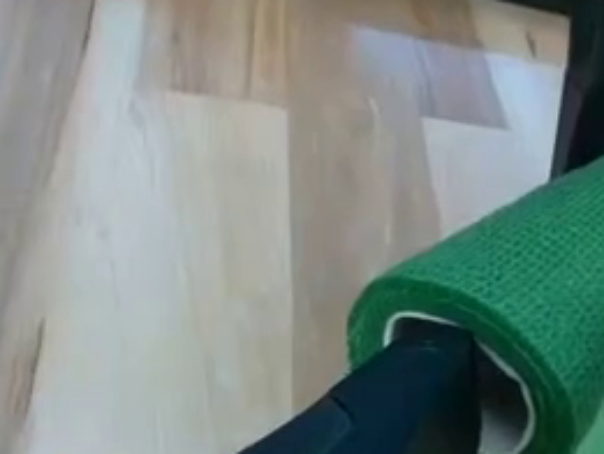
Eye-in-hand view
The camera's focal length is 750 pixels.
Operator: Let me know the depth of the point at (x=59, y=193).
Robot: ~20.7 centimeters
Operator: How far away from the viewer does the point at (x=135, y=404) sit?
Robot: ~17.7 centimeters
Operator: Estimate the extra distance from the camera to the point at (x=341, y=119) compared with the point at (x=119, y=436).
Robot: ~7.1 centimeters
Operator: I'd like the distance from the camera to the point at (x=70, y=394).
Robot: ~17.6 centimeters
